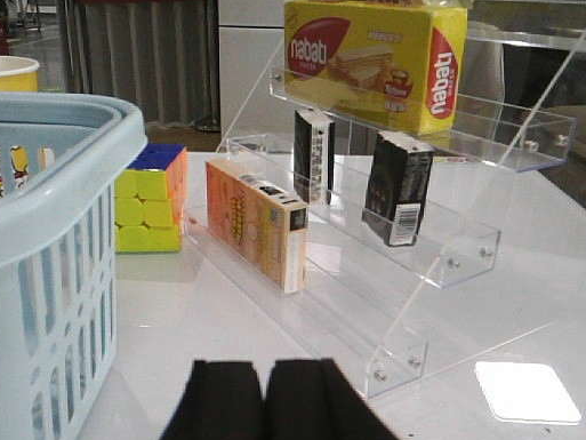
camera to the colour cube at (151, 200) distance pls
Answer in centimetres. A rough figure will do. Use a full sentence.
The colour cube at (151, 200) lies at roughly 55 centimetres from the camera.

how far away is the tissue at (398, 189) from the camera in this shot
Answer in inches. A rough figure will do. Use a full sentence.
The tissue at (398, 189) has a depth from the camera of 16 inches.

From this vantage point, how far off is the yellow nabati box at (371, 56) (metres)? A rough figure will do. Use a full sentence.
The yellow nabati box at (371, 56) lies at roughly 0.46 metres from the camera.

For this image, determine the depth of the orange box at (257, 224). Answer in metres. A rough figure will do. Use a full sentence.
The camera is separated from the orange box at (257, 224) by 0.51 metres.

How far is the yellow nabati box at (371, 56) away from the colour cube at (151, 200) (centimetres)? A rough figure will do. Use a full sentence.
The Euclidean distance from the yellow nabati box at (371, 56) to the colour cube at (151, 200) measures 24 centimetres.

